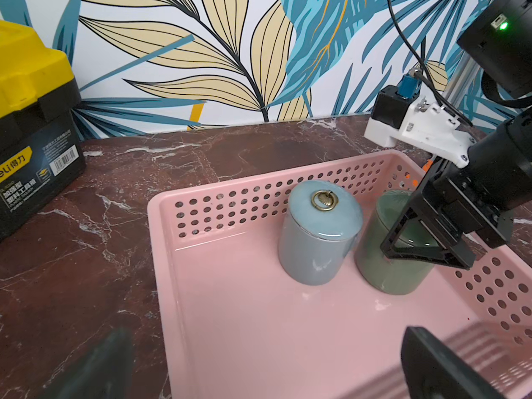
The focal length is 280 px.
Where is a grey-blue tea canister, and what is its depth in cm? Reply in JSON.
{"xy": [324, 214], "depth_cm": 28.2}
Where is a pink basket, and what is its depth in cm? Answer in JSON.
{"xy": [282, 353], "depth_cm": 27.4}
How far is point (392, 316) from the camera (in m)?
0.314
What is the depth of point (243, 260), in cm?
33.8
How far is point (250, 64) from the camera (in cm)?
52.9
